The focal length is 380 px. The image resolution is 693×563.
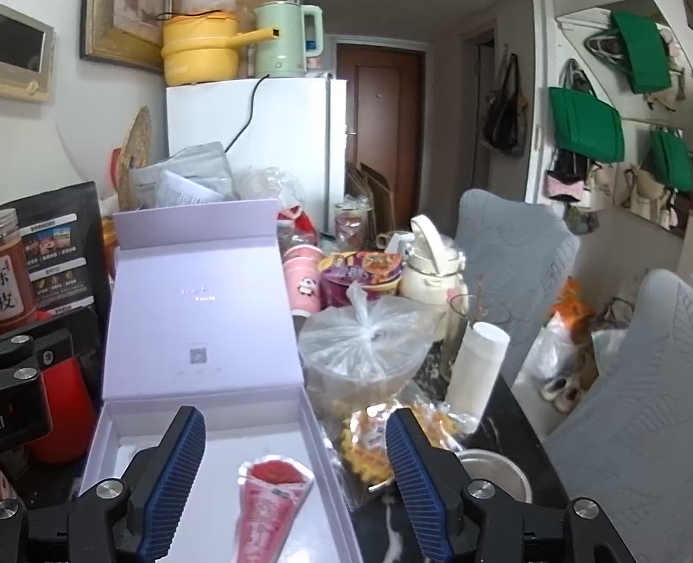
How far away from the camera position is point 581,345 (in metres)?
1.65

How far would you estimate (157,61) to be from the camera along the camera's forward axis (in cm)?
88.6

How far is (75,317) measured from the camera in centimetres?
12.2

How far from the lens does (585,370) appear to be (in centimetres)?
154.4

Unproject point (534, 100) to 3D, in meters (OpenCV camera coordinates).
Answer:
(0.982, -0.928, 1.613)

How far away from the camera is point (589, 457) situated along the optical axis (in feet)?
1.58

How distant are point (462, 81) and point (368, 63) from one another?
3.757ft

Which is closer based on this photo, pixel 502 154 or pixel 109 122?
pixel 109 122

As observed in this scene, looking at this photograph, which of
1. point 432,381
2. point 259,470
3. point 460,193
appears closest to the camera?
point 259,470

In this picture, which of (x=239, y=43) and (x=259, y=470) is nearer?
(x=259, y=470)

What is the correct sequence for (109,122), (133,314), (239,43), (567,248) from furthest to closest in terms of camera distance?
(239,43) → (109,122) → (567,248) → (133,314)

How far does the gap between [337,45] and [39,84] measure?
11.756ft

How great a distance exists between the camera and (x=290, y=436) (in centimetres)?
38.8

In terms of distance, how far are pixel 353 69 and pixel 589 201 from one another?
277.6 centimetres

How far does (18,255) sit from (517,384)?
6.279 feet

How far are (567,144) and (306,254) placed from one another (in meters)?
1.56

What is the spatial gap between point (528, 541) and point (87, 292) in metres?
0.47

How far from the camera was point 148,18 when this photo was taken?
2.489ft

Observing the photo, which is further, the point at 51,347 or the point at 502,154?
the point at 502,154

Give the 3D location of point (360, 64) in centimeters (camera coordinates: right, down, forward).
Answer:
(20.8, -224.3, 346.7)

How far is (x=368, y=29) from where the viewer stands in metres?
2.98

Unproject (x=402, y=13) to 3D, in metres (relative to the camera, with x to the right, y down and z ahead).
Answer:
(0.514, -2.100, 2.422)

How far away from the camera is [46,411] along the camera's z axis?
0.07 m
